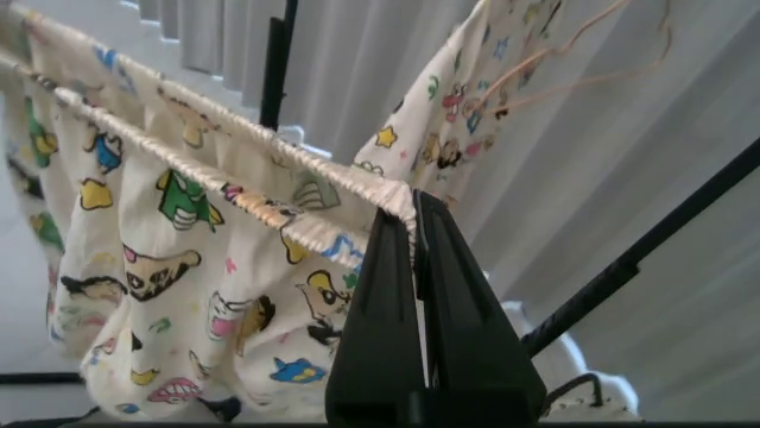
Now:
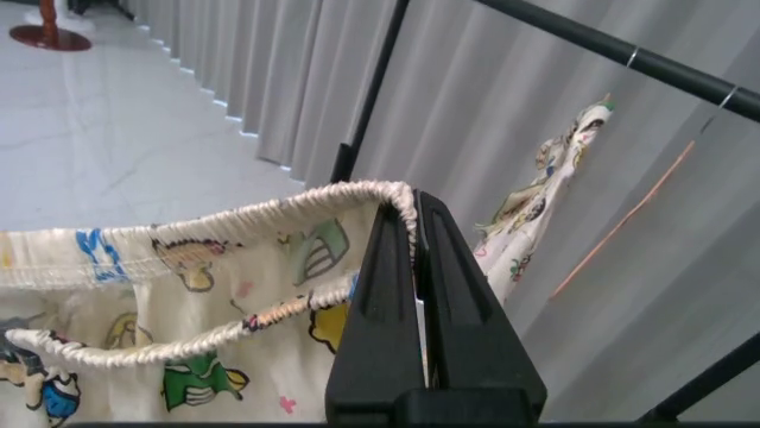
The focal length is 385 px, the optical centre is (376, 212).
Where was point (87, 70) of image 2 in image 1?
out of view
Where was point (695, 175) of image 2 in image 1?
[655, 37]
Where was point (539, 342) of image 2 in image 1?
[498, 231]
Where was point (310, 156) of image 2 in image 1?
[244, 60]
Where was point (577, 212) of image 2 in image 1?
[535, 91]
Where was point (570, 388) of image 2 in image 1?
[527, 269]
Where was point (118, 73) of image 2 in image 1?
out of view
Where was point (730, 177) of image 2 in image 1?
[690, 35]
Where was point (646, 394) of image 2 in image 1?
[596, 265]
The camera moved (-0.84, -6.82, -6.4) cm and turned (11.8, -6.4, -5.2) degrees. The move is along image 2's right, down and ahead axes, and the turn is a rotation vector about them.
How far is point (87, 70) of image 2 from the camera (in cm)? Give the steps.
Match in image 1: out of view, so can't triangulate
Estimated depth: about 225.6 cm
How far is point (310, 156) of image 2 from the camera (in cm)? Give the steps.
Match in image 1: (244, 60)
Lens distortion: small
With the camera's turn undone = (244, 60) rotated by (-11.8, 6.4, 5.2) degrees = (306, 140)
Parallax in y = 140 - 156 = -16 px
Pixels from centre = 140 - 212 = -72 px
Depth = (focal length * move down - pixels from centre * move ahead) / parallax = (385 * (-6.82) - (-72) * (-6.4)) / (-16) = (-2625.7 - 460.8) / (-16) = -3086.5 / (-16) = 192.9 cm
